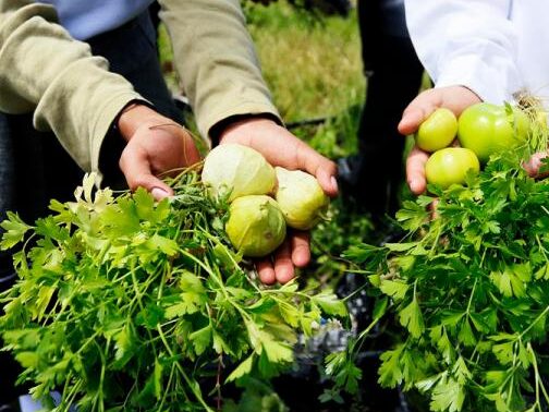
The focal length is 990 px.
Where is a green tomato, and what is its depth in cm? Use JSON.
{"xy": [491, 130], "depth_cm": 103.2}
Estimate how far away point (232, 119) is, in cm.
115.2
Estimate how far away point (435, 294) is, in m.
0.96
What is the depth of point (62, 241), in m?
0.94
